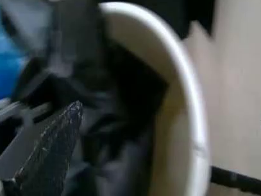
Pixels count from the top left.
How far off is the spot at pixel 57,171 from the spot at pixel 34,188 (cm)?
1.8

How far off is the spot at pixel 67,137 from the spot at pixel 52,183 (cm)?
1.9

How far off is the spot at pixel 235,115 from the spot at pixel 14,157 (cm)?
52.4

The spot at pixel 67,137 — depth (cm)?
10.3

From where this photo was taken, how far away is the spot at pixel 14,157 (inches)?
3.1

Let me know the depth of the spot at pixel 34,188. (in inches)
3.0

